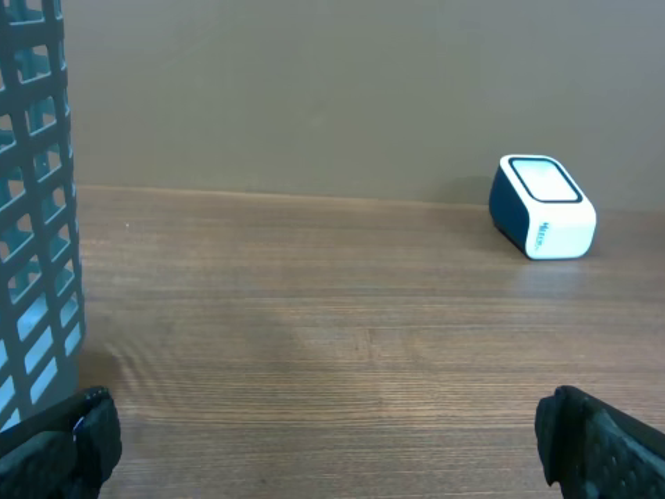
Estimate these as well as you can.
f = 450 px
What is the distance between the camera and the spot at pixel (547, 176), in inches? 21
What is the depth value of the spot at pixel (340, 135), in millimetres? 592
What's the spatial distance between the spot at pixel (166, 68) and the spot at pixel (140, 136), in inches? 4
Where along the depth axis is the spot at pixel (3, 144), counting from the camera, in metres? 0.19
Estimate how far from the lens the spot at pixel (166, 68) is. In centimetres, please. 54
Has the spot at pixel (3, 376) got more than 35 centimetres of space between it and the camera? nope
